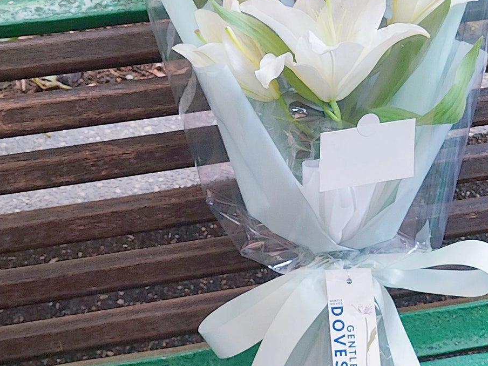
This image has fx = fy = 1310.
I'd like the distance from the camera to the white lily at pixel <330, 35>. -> Roughly 104.9 cm.
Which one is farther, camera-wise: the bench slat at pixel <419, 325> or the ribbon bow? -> The bench slat.
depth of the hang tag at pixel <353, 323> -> Roughly 112.4 cm.
